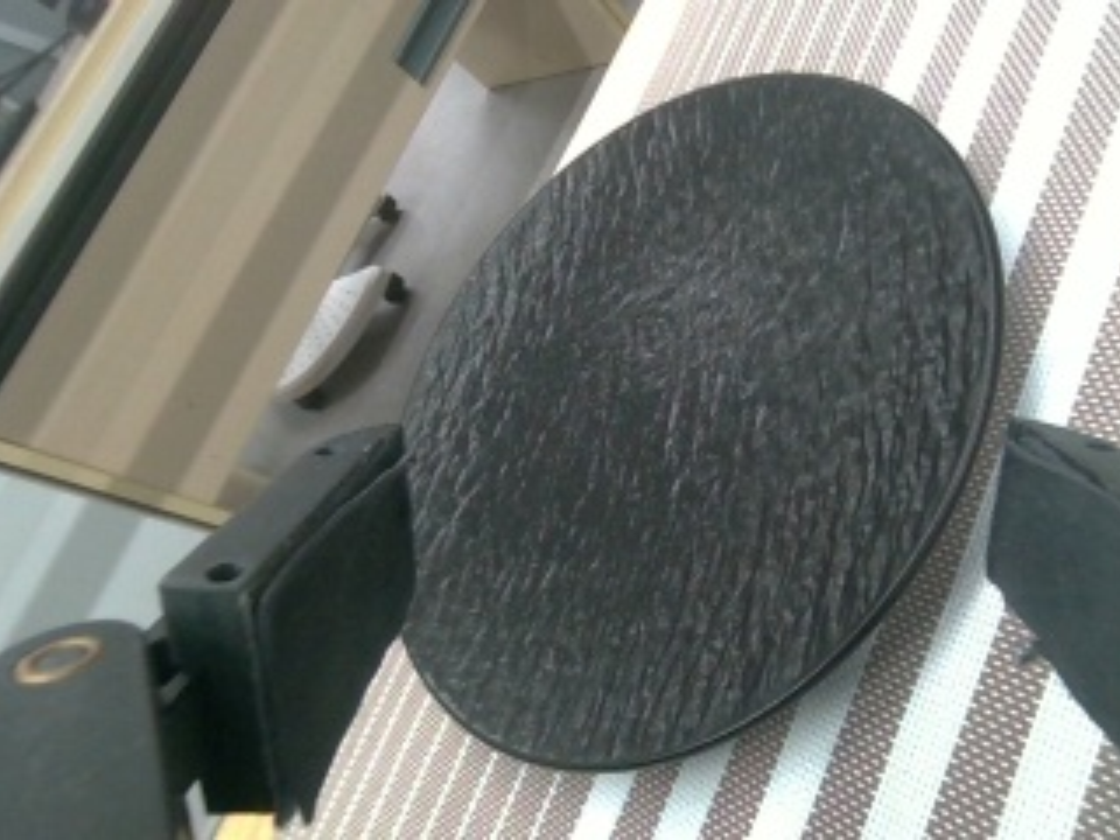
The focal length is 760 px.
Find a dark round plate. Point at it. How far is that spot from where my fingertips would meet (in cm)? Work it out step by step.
Where the fingertips would meet: at (690, 469), depth ≈ 11.4 cm
Dark round plate: at (698, 411), depth ≈ 21.7 cm
Forward = object depth − fingertip depth = 21.7 − 11.4 = 10.3 cm
Right of the fingertips ≈ 1.1 cm
Down from the fingertips ≈ -1.0 cm
Straight-line distance = √(forward² + right² + down²) = √(10.3² + 1.1² + (-1.0)²) = 10.4 cm
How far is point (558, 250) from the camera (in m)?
0.277
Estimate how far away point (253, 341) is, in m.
1.195
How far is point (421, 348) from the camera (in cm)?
160.7
